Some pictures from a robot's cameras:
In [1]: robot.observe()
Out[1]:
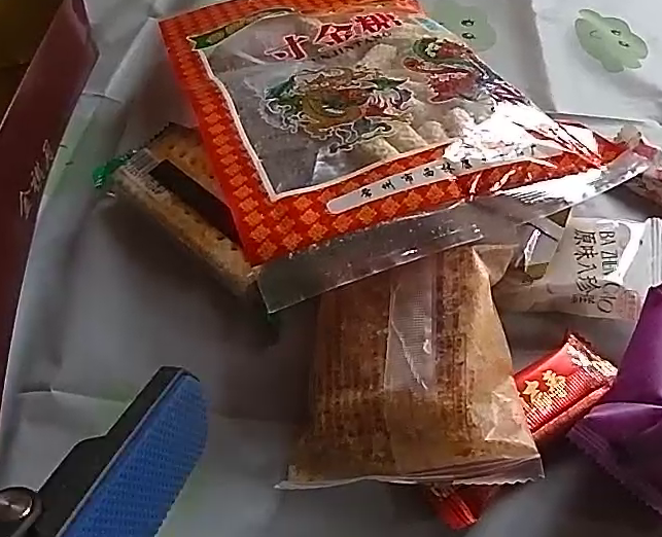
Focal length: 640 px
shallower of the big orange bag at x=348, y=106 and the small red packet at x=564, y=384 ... The small red packet.
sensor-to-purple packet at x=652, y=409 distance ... 15.2 cm.
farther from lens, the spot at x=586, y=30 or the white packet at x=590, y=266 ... The spot at x=586, y=30.
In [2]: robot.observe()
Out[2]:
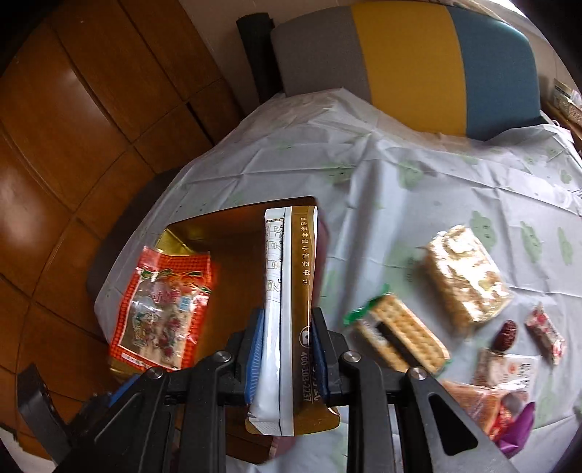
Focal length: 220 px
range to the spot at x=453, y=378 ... 13.7 cm.
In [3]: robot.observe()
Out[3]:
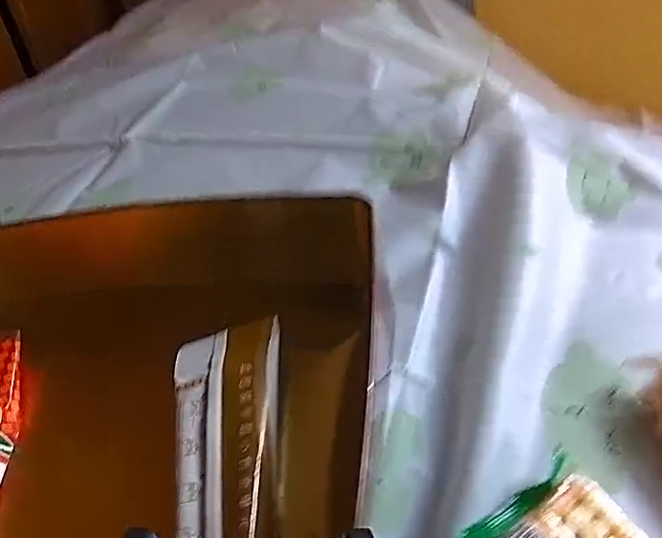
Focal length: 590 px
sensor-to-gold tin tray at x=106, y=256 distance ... 27.5 cm.
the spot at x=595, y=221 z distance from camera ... 29.4 cm.
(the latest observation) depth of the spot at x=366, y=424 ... 21.1 cm.
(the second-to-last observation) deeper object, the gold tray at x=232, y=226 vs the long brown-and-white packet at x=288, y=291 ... The gold tray.
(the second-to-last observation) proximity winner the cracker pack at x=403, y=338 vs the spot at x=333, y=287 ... The cracker pack at x=403, y=338.
